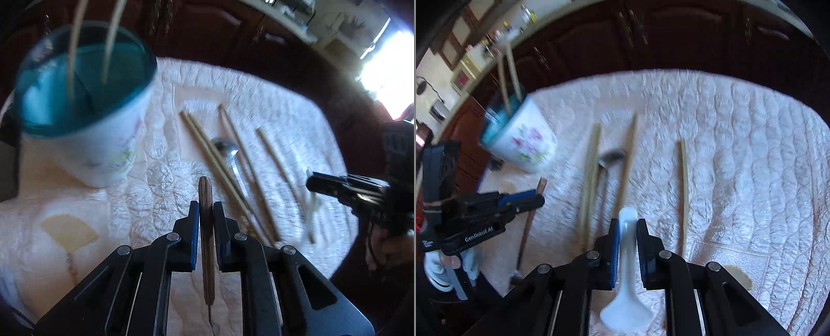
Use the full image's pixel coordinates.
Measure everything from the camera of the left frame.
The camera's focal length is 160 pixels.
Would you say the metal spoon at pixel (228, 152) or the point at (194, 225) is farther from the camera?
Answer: the metal spoon at pixel (228, 152)
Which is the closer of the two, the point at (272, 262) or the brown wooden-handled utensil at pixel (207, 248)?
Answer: the point at (272, 262)
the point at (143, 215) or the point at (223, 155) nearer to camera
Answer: the point at (143, 215)
